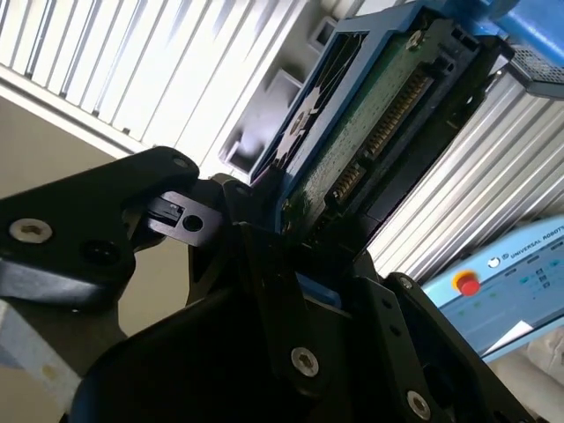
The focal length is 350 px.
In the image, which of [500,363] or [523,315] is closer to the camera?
[523,315]

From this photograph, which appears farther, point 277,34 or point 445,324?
point 277,34

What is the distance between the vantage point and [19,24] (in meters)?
0.393

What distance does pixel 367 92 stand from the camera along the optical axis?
0.114 meters

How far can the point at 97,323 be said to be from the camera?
0.216 feet

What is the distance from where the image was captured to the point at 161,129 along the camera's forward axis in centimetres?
45.0

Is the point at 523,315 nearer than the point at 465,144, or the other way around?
the point at 465,144

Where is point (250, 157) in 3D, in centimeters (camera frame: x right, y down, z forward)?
(-3.9, -6.8, 45.3)

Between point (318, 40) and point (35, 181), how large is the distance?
139.7 cm

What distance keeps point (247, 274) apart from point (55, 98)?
463 millimetres

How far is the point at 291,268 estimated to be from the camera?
0.092 meters

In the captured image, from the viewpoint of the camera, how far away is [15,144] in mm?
1283

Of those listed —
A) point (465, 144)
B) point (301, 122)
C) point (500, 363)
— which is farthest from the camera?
point (500, 363)

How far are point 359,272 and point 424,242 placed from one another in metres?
0.456

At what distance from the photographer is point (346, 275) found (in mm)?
114

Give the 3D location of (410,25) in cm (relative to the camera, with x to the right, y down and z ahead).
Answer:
(4.0, -5.6, 10.6)

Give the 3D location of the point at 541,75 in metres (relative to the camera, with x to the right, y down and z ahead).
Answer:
(0.289, -0.149, 0.383)

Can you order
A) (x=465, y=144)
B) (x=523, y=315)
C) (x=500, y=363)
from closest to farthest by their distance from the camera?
(x=465, y=144) → (x=523, y=315) → (x=500, y=363)

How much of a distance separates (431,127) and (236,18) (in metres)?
0.368

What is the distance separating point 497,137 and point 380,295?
45.8 cm

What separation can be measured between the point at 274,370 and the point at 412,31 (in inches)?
4.00

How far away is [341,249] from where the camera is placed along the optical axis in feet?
0.362

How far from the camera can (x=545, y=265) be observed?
514mm
